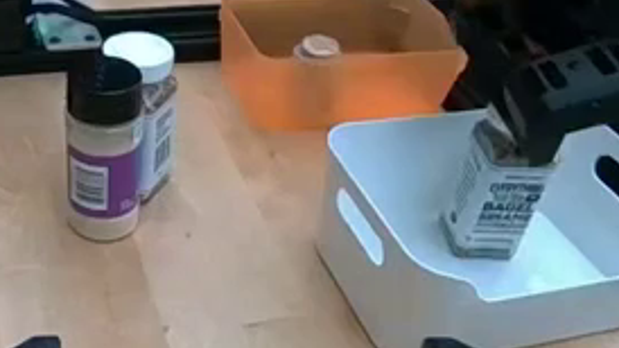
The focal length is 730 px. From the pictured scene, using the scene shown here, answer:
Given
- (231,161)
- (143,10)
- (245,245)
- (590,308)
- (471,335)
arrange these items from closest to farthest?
1. (471,335)
2. (590,308)
3. (245,245)
4. (231,161)
5. (143,10)

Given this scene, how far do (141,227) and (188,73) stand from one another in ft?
0.699

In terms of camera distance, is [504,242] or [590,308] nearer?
[590,308]

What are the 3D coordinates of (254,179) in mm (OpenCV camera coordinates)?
(-42, 5, 543)

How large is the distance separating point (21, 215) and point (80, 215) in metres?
0.048

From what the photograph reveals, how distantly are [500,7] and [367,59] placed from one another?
0.194m

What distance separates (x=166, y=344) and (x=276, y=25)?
1.141 ft

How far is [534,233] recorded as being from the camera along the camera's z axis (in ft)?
1.779

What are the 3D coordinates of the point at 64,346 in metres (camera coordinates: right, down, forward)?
(-0.136, 0.096, 0.387)

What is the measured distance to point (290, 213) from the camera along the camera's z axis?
51.9 centimetres

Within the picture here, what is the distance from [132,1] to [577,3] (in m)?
0.468

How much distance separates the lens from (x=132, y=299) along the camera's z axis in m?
0.425

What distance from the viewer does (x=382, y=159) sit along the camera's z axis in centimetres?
49.5

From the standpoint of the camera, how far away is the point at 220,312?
431 mm

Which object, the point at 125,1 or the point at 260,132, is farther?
the point at 125,1

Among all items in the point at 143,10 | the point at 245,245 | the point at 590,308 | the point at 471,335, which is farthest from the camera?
the point at 143,10

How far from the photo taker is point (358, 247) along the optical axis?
0.430 metres

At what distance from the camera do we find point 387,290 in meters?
0.411

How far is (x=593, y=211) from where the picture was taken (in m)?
0.525

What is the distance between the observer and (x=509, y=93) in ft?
1.234

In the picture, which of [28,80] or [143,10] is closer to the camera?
[28,80]

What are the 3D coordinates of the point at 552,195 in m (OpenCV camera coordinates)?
(0.166, 0.017, 0.552)

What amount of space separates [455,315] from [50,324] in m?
0.222
